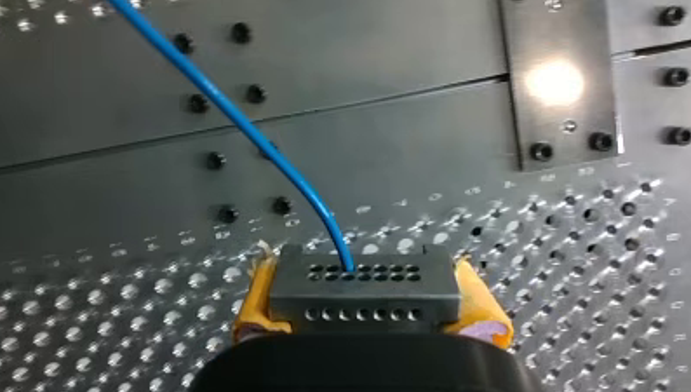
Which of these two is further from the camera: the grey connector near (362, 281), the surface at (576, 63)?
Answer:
The surface at (576, 63) is further away.
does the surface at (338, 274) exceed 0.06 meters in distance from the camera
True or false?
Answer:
True
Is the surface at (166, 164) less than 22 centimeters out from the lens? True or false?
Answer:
False
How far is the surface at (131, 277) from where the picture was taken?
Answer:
The depth is 29.9 centimeters.
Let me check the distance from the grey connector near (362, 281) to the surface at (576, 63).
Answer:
~20.0 centimeters
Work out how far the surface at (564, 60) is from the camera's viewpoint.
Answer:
The surface at (564, 60) sits about 26.1 centimeters away.
